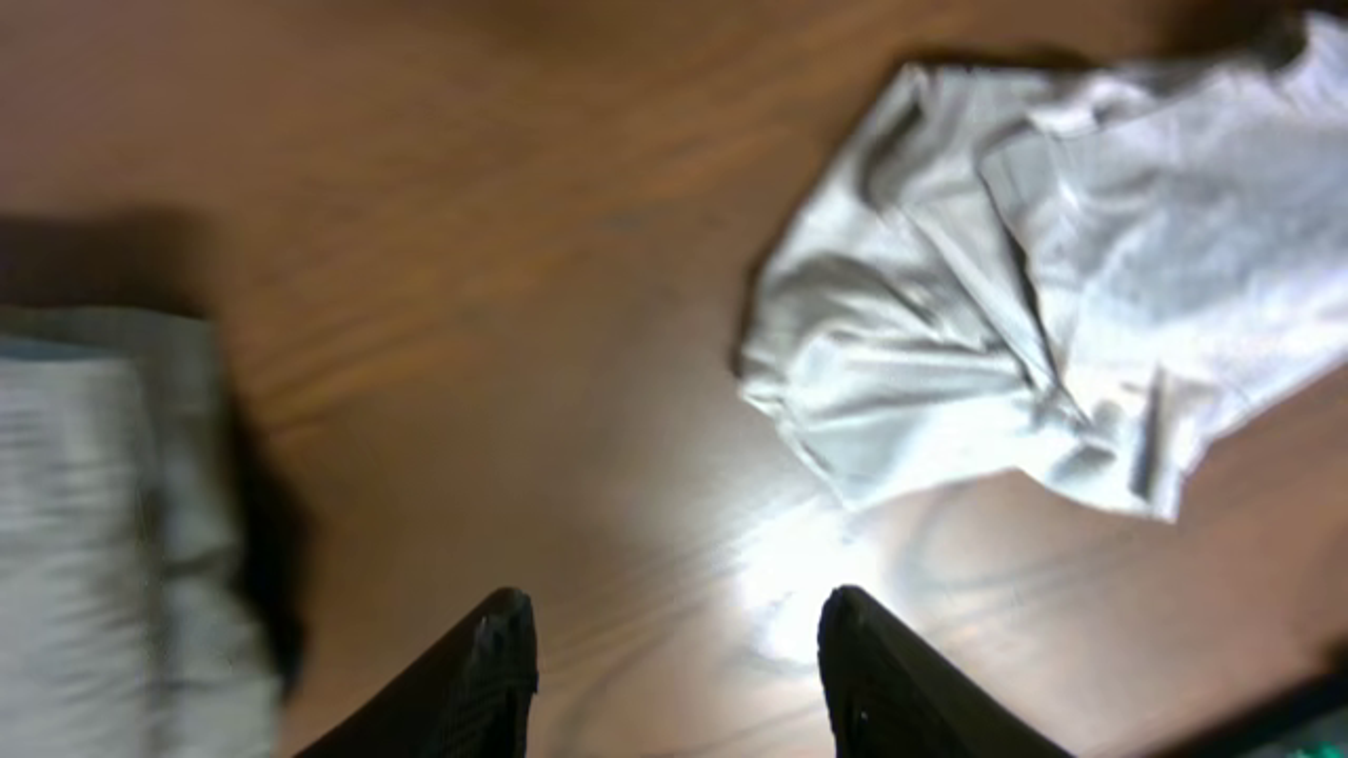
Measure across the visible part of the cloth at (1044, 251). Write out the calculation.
Physical span ≈ 19.3 cm
Opposite edges: (1044, 72), (1044, 485)
Span in the image = 485 - 72 = 413 px
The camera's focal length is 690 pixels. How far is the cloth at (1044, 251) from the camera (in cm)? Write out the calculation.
Depth = focal length * physical span / span in the image = 690 * 19.3 / 413 = 32.2 cm
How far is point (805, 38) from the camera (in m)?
0.302
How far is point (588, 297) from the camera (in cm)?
32.3
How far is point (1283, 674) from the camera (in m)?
0.357
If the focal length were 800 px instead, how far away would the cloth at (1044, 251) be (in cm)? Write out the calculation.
Depth = focal length * physical span / span in the image = 800 * 19.3 / 413 = 37.4 cm
